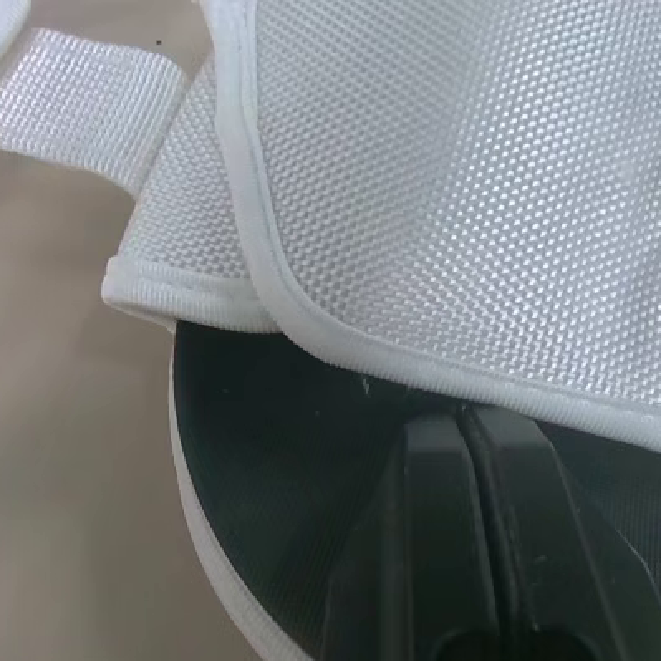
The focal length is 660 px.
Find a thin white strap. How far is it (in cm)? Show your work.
Location: (68, 100)
Edges: (52, 161), (92, 42)
Span in pixels = √((92 - 52)² + (161 - 42)²) = 126 px
Real span ≈ 2.4 cm
Distance from the camera = focal length · real span / span in pixels = 660 · 2.4 / 126 = 12.6 cm
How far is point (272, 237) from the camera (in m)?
0.097
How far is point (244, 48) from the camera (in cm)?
10.7
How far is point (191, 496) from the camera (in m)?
0.096
